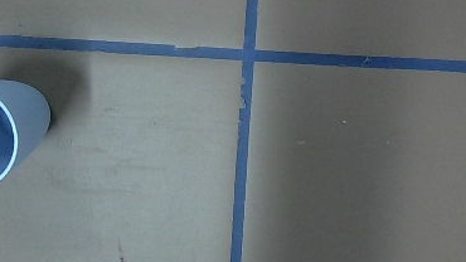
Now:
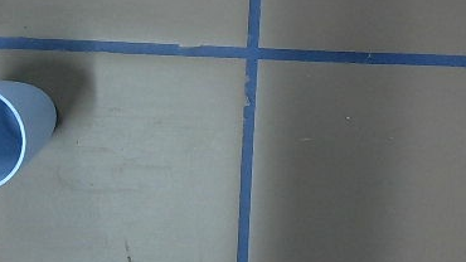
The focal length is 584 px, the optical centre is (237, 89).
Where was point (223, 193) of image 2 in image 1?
[217, 195]
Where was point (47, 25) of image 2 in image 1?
[42, 24]
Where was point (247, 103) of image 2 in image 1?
[243, 106]
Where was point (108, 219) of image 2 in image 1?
[102, 220]
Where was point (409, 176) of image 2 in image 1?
[405, 181]
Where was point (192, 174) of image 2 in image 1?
[186, 176]
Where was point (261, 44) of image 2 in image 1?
[257, 46]
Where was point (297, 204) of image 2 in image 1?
[292, 208]
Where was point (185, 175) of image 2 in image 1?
[180, 177]
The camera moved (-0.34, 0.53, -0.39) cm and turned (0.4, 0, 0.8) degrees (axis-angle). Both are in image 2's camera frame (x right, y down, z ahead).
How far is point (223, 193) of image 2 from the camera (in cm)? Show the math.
Match in image 1: (217, 195)
Lens distortion: small
Corrected for the turn = (217, 195) rotated by (-0.4, 0, -0.8) degrees = (218, 199)
Parallax in y = 199 - 193 = 6 px, too small to triangulate
Depth by eye ~ 52.0 cm
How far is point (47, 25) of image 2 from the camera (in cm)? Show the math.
Match in image 1: (42, 24)
Lens distortion: small
Corrected for the turn = (42, 24) rotated by (-0.4, 0, -0.8) degrees = (41, 31)
Parallax in x = 41 - 47 = -6 px, too small to triangulate
Depth by eye ~ 50.5 cm
